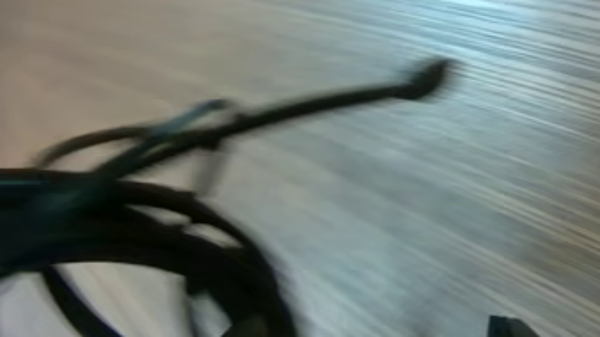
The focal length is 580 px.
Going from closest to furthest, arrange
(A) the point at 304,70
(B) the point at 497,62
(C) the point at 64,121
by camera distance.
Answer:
(B) the point at 497,62
(A) the point at 304,70
(C) the point at 64,121

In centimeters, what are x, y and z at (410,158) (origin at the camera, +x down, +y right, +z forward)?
(-0.4, 4.3, 21.7)

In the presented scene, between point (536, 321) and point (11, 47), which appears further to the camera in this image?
point (11, 47)

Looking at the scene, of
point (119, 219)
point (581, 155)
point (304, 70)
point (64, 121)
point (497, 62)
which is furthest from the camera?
point (64, 121)

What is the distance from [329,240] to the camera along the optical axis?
0.818 ft

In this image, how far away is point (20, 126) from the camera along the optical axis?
1.680 feet

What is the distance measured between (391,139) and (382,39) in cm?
4.0

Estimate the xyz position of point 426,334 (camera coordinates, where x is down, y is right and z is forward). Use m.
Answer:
(0.062, 0.048, 0.213)

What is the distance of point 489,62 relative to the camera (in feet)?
0.630

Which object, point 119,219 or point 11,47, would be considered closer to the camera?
point 119,219

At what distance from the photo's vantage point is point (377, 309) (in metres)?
0.230

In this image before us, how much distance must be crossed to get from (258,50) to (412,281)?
136 mm

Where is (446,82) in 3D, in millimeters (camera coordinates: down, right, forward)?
(-32, 54, 205)

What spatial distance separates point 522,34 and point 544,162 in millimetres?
44

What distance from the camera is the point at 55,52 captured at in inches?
18.11

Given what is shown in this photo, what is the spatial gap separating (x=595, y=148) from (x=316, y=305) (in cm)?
13.8

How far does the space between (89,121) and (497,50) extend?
0.309 metres

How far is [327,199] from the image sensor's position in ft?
0.820

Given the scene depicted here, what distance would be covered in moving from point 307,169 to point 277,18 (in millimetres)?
74

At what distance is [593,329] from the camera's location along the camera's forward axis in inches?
6.59

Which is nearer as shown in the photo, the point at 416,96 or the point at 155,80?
the point at 416,96

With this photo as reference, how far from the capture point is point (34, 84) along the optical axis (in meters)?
0.491

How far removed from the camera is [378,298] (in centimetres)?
22.9
